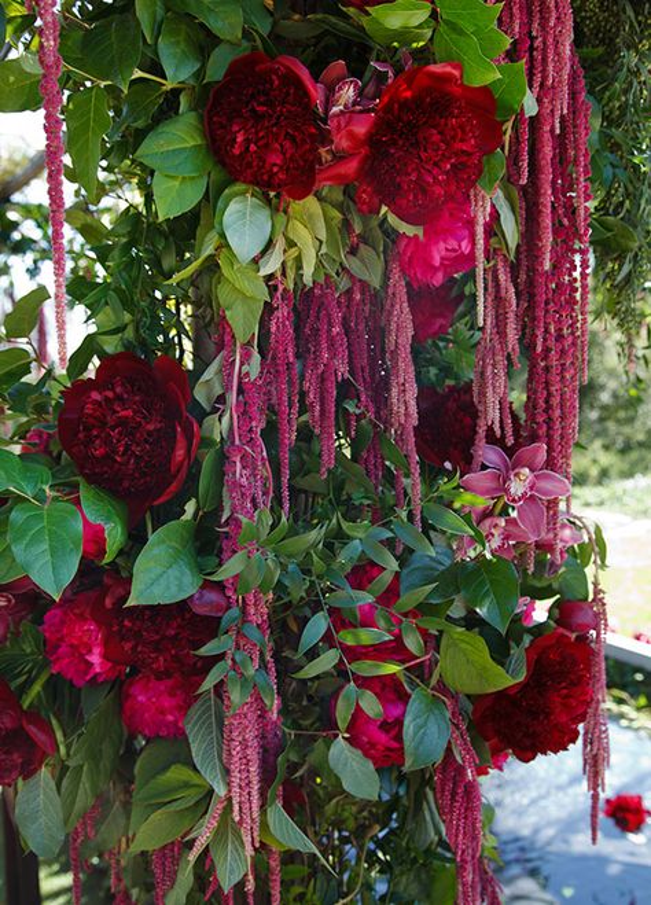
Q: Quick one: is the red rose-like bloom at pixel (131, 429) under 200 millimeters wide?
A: yep
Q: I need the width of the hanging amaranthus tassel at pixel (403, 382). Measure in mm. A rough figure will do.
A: 20 millimeters
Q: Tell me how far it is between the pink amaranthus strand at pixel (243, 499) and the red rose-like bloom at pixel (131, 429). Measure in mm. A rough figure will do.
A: 110 millimeters
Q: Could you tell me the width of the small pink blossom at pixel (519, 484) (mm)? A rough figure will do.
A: 69 millimeters
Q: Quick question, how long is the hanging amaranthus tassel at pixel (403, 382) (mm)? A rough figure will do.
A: 220 millimeters
